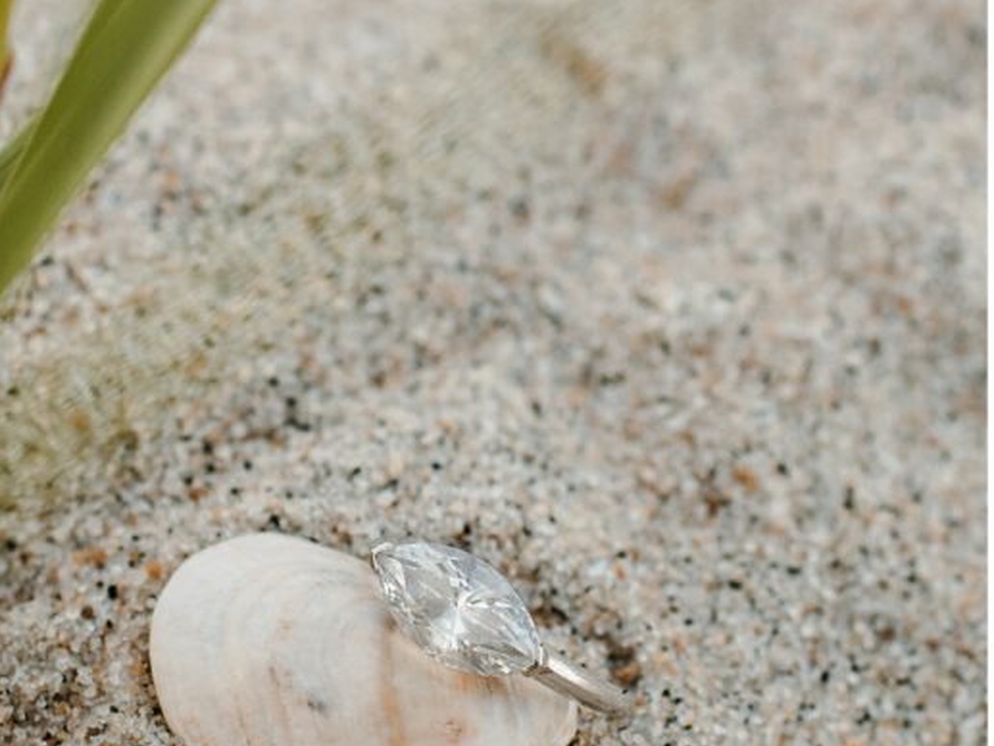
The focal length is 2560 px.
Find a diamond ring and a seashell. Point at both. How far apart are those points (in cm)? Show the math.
Diamond ring: pixel (479, 621), depth ≈ 19.7 cm
Seashell: pixel (339, 695), depth ≈ 19.3 cm
Offset across the image ≈ 1.2 cm
Depth offset = 19.7 - 19.3 = 0.4 cm
Total distance = √(offset across the image² + depth offset²) = √(1.2² + 0.4²) = 1.3 cm
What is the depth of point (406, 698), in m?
0.194
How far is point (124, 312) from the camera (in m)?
0.237
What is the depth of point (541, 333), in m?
0.250
